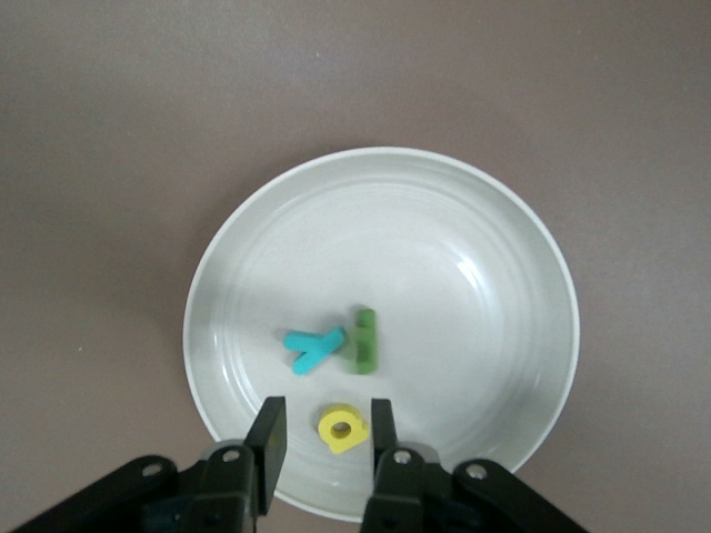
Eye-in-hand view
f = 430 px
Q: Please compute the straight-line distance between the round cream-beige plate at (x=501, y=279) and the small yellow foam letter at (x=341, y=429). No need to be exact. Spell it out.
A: twelve centimetres
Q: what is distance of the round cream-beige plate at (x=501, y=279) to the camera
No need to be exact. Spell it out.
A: twenty-three centimetres
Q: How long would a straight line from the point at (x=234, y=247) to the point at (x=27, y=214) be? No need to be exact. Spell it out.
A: twelve centimetres
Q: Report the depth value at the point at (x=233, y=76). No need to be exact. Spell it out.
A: twenty-one centimetres
